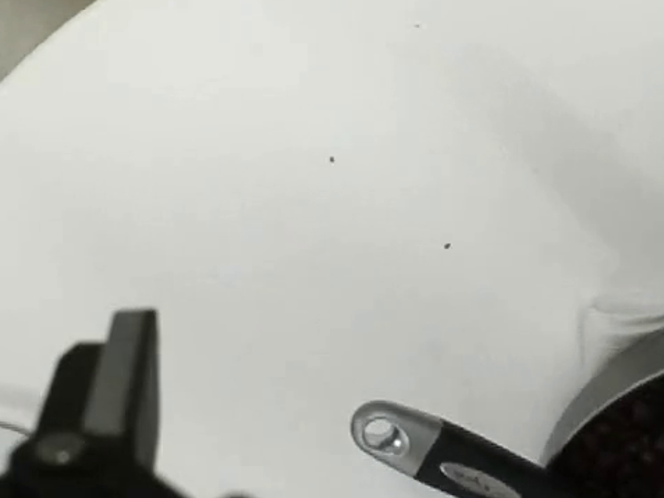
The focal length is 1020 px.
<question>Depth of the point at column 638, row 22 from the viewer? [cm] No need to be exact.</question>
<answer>roughly 54 centimeters</answer>
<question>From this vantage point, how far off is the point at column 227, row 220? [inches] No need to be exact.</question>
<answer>roughly 24 inches</answer>
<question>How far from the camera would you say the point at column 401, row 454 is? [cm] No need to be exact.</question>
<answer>roughly 45 centimeters</answer>
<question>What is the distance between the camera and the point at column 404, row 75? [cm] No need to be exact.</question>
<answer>roughly 57 centimeters</answer>
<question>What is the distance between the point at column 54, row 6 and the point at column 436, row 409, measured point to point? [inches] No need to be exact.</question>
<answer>roughly 44 inches</answer>
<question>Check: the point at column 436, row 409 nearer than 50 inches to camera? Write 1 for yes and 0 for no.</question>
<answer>1</answer>
